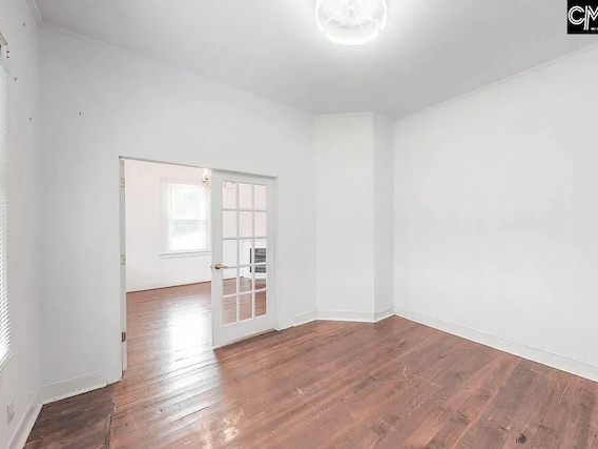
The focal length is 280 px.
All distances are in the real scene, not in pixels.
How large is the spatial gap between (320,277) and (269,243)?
970 mm

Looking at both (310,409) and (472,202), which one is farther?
(472,202)

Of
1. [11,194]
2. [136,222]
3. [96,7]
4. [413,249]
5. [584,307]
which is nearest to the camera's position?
[11,194]

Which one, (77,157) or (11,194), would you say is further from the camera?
(77,157)

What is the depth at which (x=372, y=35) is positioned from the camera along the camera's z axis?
2.01 m

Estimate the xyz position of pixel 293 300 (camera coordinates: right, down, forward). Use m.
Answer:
(-0.07, 1.02, 3.77)

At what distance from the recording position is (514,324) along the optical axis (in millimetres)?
3011

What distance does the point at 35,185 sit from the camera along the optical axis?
80.2 inches

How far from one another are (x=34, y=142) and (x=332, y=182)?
10.3ft

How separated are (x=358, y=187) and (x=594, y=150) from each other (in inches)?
89.8

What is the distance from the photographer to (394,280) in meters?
4.24

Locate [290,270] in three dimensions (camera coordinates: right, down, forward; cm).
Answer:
(-12, 62, 374)

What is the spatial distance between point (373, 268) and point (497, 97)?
246cm

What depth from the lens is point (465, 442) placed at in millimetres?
1783

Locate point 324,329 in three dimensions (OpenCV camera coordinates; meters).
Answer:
(0.32, 1.36, 3.63)

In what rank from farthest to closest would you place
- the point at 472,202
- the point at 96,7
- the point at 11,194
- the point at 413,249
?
the point at 413,249 → the point at 472,202 → the point at 96,7 → the point at 11,194

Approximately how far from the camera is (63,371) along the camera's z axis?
221 centimetres

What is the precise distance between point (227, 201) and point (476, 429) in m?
2.95

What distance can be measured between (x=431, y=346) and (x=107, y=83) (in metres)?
4.17

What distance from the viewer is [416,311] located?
3.95 m

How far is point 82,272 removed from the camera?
7.56ft

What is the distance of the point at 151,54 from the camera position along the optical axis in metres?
2.58
